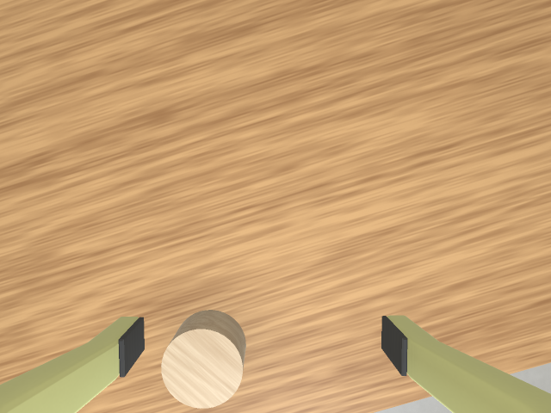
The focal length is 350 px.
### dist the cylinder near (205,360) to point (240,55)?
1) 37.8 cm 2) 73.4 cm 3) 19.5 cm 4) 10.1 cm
3

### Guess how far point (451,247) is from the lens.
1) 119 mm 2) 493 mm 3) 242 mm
3

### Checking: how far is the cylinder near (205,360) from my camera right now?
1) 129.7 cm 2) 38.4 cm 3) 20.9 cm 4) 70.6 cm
3

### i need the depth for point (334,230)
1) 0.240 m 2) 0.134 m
1

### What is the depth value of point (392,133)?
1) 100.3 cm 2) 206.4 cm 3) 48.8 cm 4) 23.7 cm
4

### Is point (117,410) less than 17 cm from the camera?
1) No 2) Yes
1

